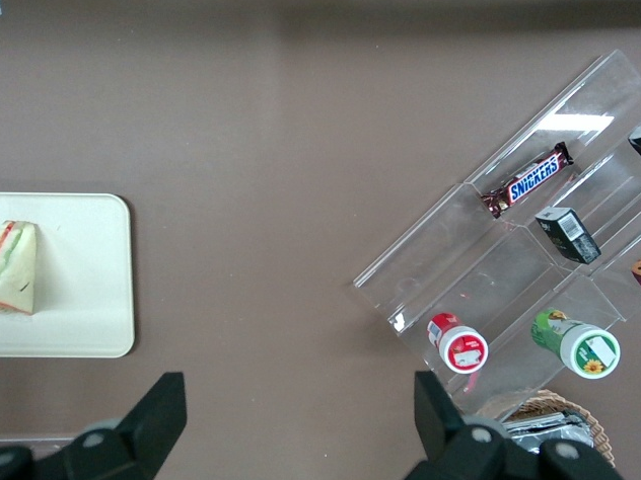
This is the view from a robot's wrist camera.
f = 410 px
range to the surface at (422, 356) ... 60.9 cm.
distance between the surface at (357, 238) and the surface at (526, 276) ... 26.4 cm.
deeper of the surface at (346, 332) and the surface at (484, 353) ... The surface at (346, 332).
distance camera to the surface at (526, 276) ... 60.9 cm.
the surface at (357, 238) range from camera ... 61.3 cm.
the surface at (560, 126) camera depth ... 58.7 cm.
the surface at (132, 85) camera depth ... 59.6 cm.
Euclidean the surface at (346, 332)–the surface at (132, 85) ... 48.8 cm.
